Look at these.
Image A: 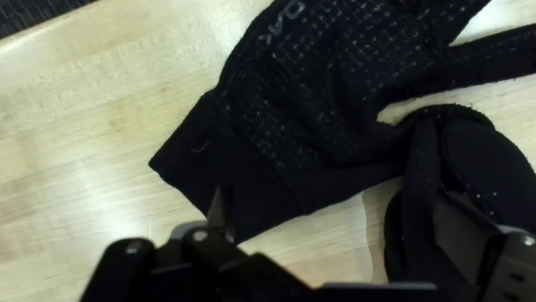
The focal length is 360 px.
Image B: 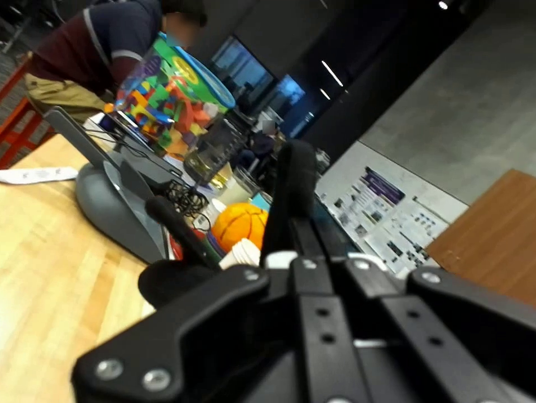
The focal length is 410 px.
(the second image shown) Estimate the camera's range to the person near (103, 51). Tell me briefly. 130.0 centimetres, roughly.
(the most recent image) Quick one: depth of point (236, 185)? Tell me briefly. Maybe 97.9 centimetres.
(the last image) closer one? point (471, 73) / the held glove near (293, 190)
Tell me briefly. The held glove near (293, 190) is closest.
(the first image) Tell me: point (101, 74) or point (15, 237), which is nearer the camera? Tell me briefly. Should be point (101, 74).
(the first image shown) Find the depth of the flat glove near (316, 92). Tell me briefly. It's about 17.4 centimetres away.
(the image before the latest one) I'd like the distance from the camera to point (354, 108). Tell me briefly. Depth: 16.9 centimetres.
